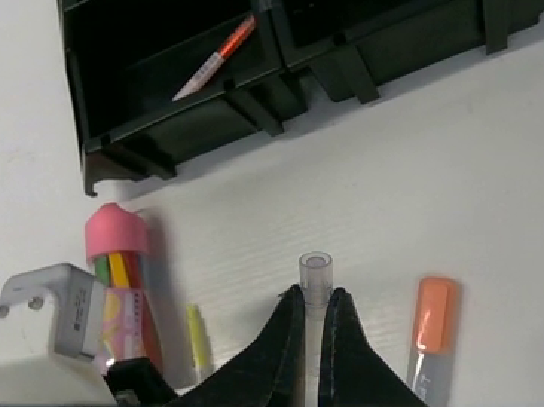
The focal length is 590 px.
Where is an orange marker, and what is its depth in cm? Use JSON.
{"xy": [439, 293], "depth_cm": 35.1}
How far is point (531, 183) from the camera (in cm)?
36.5
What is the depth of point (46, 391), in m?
0.25
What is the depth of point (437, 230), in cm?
37.5
